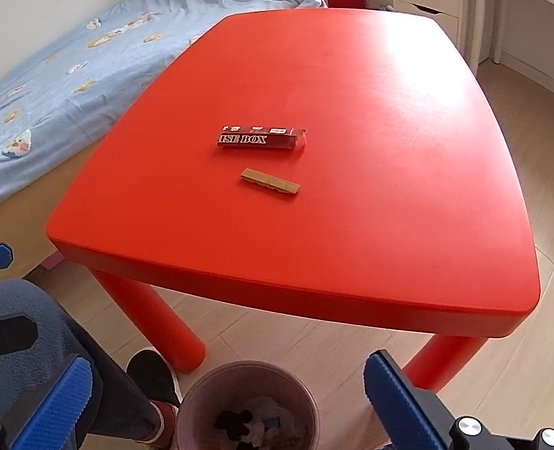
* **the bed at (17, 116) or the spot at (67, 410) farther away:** the bed at (17, 116)
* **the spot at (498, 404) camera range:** 0.541 m
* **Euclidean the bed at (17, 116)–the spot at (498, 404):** 1.504 m
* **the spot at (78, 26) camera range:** 1.319 m
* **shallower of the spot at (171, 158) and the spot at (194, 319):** the spot at (171, 158)
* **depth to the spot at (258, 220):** 0.295 m
